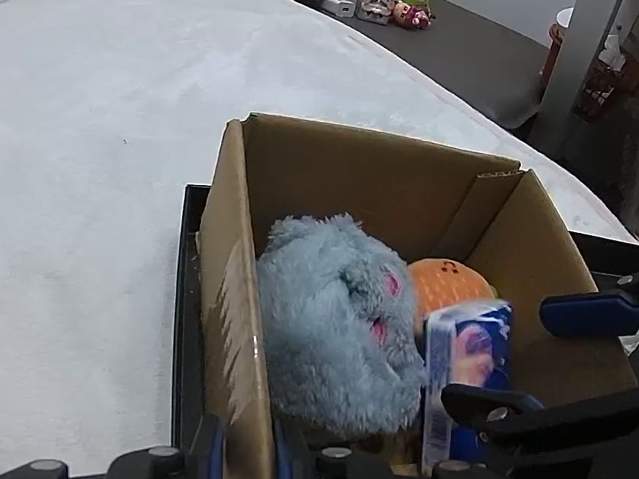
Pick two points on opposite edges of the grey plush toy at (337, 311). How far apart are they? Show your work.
Physical size ~ 9.1 cm
Edges: (325, 217), (355, 439)
Apparent size = sqrt((355 - 325)**2 + (439 - 217)**2) = 224 px
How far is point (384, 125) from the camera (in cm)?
42.5
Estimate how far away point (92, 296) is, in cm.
27.6
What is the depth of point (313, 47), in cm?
49.1
